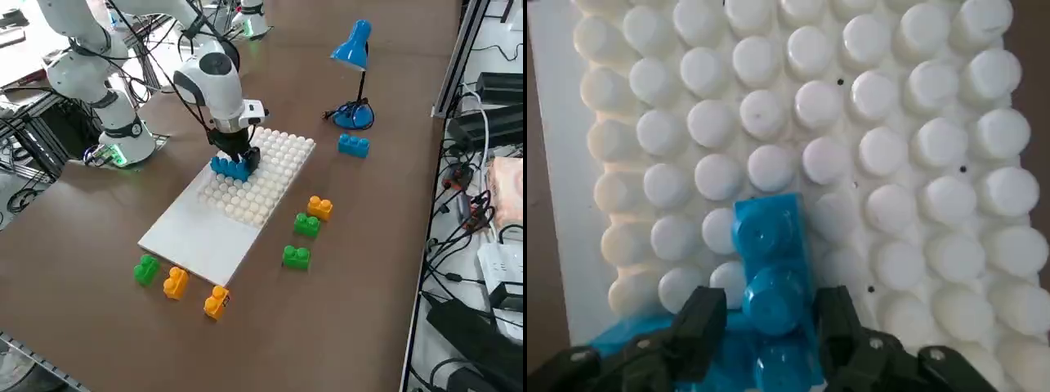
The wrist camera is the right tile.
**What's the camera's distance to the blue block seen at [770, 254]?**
In this image, the depth of the blue block seen at [770, 254] is roughly 143 mm.

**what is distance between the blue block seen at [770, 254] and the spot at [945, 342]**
Going straight from the blue block seen at [770, 254] to the spot at [945, 342] covers 114 mm.

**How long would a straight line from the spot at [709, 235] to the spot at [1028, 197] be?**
From the spot at [709, 235] to the spot at [1028, 197] it is 173 mm.

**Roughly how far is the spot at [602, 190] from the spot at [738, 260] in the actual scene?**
The actual distance between the spot at [602, 190] and the spot at [738, 260] is close to 91 mm.

